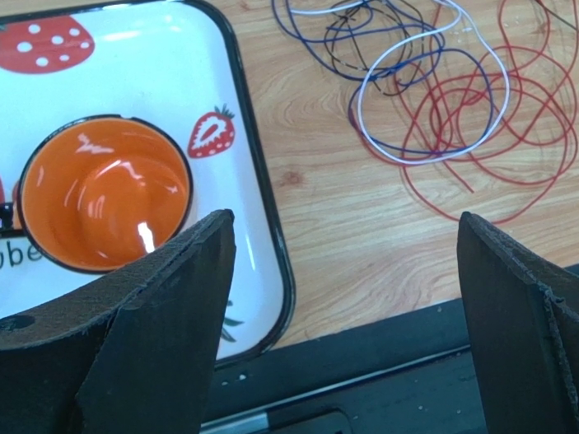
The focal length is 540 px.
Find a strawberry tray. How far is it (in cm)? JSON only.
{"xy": [241, 123], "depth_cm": 39.4}
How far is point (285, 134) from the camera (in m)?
0.405
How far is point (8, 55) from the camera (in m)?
0.372
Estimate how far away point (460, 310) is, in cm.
40.9
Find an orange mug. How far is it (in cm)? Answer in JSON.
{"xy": [104, 193], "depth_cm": 35.6}
